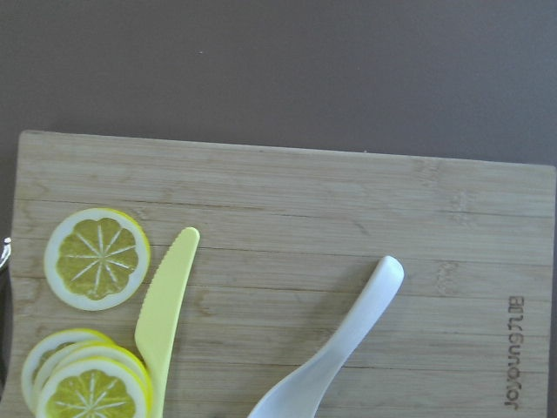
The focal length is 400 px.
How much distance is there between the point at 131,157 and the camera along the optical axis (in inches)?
9.56

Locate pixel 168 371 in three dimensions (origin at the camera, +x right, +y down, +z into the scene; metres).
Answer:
(-0.066, 0.096, 0.243)

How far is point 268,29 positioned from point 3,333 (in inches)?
9.91

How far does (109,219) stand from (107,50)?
0.108 metres

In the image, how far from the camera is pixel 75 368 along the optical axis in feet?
0.709

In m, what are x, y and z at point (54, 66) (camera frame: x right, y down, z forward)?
(-0.139, -0.090, 0.250)

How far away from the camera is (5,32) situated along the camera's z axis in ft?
0.814

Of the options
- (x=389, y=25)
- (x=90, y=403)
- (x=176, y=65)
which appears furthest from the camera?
(x=389, y=25)

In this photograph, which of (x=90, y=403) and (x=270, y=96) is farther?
(x=270, y=96)

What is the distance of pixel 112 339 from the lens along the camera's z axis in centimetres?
23.3

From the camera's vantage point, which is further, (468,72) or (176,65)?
(468,72)

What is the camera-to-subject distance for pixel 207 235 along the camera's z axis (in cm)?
25.0

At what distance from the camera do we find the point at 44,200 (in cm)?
23.2

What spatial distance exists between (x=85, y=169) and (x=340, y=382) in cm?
20.2

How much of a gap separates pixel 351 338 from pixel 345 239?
2.38 inches

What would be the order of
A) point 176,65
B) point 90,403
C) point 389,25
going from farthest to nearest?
point 389,25 > point 176,65 > point 90,403

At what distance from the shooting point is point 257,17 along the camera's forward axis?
268mm

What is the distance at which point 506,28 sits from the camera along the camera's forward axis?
0.931ft

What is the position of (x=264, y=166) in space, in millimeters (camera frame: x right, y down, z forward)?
(-9, -28, 255)

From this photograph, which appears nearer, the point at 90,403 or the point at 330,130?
the point at 90,403

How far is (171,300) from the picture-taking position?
0.239 m

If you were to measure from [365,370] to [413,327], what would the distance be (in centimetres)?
4.1

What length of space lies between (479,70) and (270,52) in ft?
0.480
